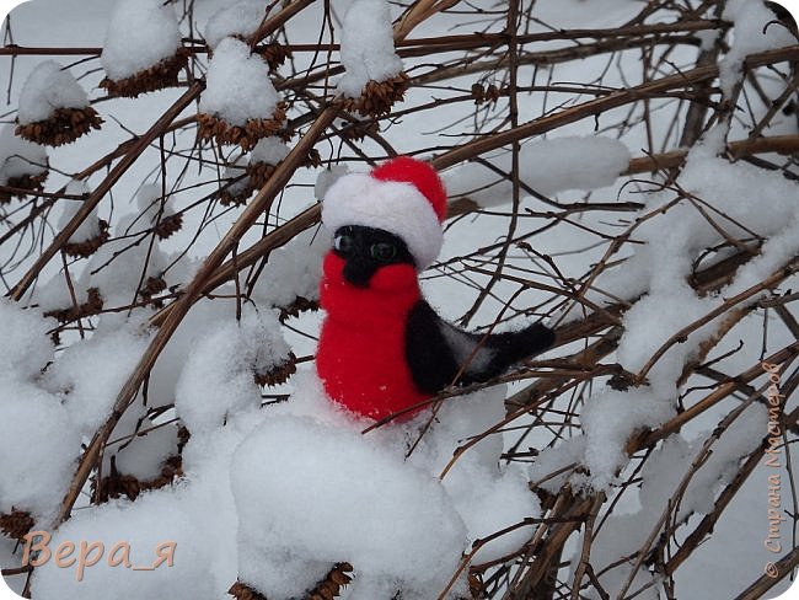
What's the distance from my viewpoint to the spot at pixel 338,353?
504 millimeters, roughly.
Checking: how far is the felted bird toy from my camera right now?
It's about 494 millimeters away.
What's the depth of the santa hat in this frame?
Close to 481 millimeters.
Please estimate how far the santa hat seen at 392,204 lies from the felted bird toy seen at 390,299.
My estimate is 40 millimeters.
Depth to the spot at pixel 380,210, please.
480 millimeters.
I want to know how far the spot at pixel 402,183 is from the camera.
Looks like 488 millimeters.
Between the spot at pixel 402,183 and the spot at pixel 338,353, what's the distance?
The distance is about 76 millimeters.
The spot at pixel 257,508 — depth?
Roughly 460 millimeters from the viewpoint.
